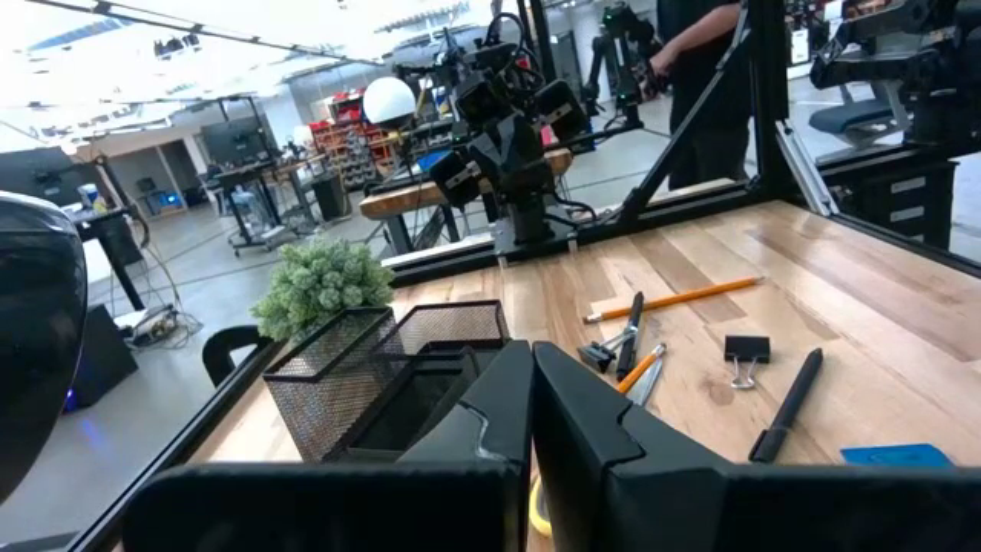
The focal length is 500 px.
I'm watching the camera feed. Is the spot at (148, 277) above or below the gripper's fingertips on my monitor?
The spot at (148, 277) appears above the gripper's fingertips in the image.

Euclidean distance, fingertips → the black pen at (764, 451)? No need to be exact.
The fingertips are 26 cm from the black pen at (764, 451).

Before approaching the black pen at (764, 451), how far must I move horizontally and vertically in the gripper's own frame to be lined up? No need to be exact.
In the gripper frame, pointing the fingers straight at the black pen at (764, 451) calls for a shift of 15 cm to the right and 14 cm down.

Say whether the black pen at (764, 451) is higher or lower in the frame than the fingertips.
In the frame, the black pen at (764, 451) appears lower than the fingertips.

